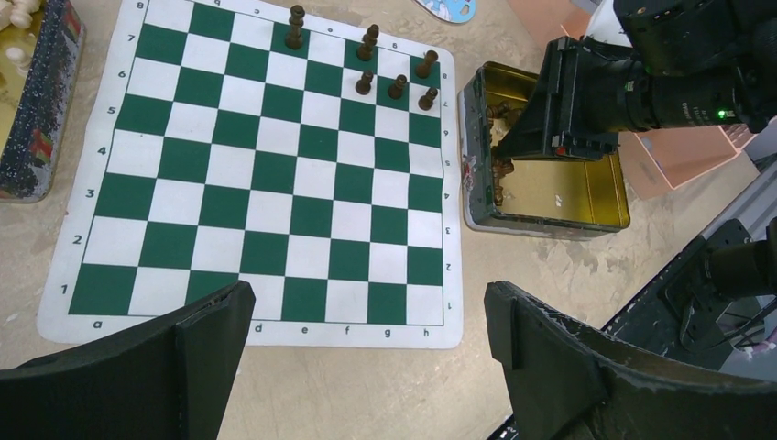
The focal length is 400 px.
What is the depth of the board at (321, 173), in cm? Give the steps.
True size ≈ 33.7 cm
Opposite edges: (77, 170), (459, 176)
Size in the image = sqrt((459 - 77)^2 + (176 - 170)^2) = 382 px
Distance from the camera = focal length * true size / size in the image = 400 * 33.7 / 382 = 35.3 cm
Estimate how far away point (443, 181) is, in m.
0.411
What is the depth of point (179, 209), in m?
0.322
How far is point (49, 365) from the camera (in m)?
0.069
